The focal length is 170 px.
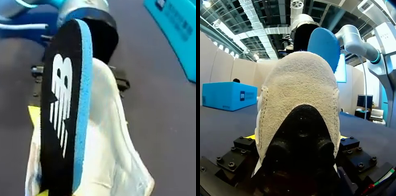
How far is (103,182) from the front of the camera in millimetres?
150

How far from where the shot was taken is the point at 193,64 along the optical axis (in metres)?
0.347

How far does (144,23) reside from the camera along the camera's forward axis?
45.9 cm

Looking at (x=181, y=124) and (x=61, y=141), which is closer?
(x=61, y=141)

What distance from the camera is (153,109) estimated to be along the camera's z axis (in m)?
0.288

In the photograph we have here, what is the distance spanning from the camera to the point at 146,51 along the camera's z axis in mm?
377

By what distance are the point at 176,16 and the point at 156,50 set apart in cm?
12.9

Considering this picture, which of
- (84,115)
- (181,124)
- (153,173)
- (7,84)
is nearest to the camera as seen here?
(84,115)

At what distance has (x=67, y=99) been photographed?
0.097 meters

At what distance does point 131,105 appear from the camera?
28.0 cm

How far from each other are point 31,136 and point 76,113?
15.2cm

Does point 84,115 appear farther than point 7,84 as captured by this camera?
No

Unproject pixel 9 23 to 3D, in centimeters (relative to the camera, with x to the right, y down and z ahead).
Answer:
(-19.7, -19.0, 34.0)

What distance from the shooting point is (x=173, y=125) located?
0.929ft

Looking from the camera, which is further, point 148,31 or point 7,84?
point 148,31

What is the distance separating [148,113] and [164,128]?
0.037 metres

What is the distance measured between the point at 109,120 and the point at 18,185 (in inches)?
5.51

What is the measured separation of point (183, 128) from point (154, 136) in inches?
2.97

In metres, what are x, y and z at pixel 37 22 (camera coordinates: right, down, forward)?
(-0.128, -0.182, 0.354)

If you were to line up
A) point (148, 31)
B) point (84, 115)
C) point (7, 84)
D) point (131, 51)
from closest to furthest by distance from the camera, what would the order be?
point (84, 115)
point (7, 84)
point (131, 51)
point (148, 31)

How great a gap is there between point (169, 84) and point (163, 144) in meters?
0.136

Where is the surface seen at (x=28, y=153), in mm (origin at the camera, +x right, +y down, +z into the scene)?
(-90, 71, 199)

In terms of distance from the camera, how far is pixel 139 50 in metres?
0.371
